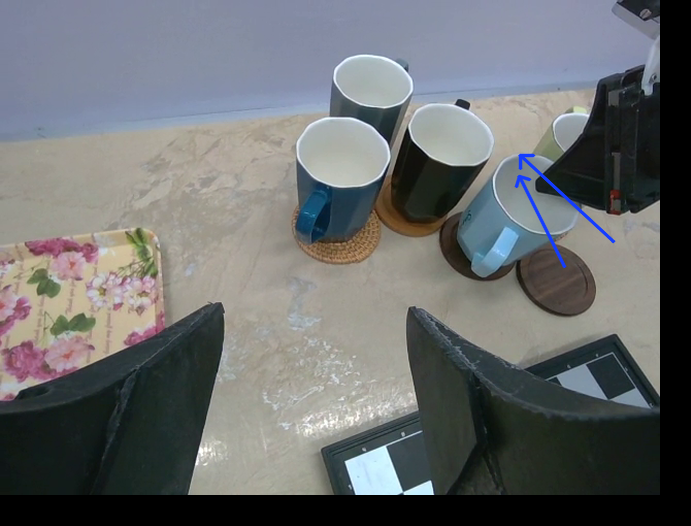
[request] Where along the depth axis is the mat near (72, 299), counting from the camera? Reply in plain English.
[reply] The camera's distance to the mat near (72, 299) comes out to 14.7 inches.
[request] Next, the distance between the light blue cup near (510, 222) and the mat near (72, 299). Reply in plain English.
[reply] Between the light blue cup near (510, 222) and the mat near (72, 299), the distance is 15.9 inches.
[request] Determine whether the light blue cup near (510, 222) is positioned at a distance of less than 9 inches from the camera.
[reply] No
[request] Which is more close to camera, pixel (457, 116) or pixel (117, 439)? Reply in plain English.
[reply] Out of pixel (457, 116) and pixel (117, 439), closest to the camera is pixel (117, 439).
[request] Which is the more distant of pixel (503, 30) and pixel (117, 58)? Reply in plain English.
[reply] Seen from the camera, of pixel (503, 30) and pixel (117, 58) the further one is pixel (503, 30).
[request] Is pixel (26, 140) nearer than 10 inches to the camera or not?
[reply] No
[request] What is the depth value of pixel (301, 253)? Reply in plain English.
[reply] In camera coordinates, pixel (301, 253) has a depth of 17.0 inches.
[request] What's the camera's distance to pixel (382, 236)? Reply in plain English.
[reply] Pixel (382, 236) appears at a camera distance of 17.9 inches.
